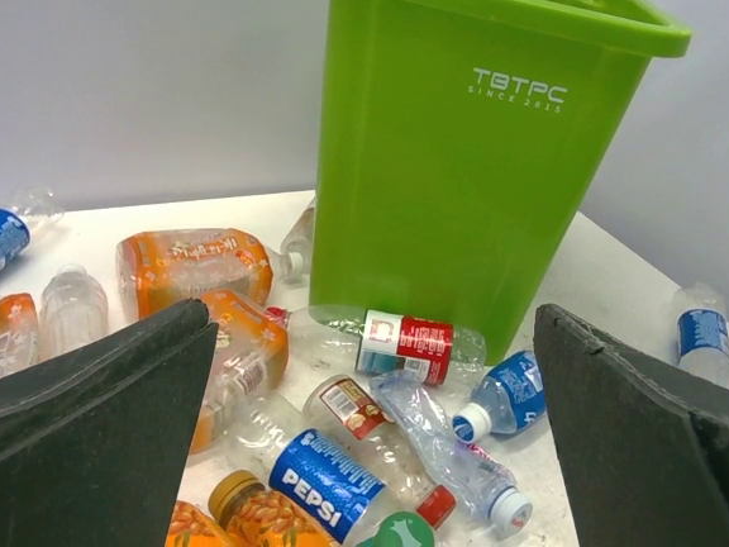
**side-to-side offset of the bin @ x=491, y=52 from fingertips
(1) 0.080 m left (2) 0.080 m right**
(2)

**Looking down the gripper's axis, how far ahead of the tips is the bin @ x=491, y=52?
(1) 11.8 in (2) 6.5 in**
(1)

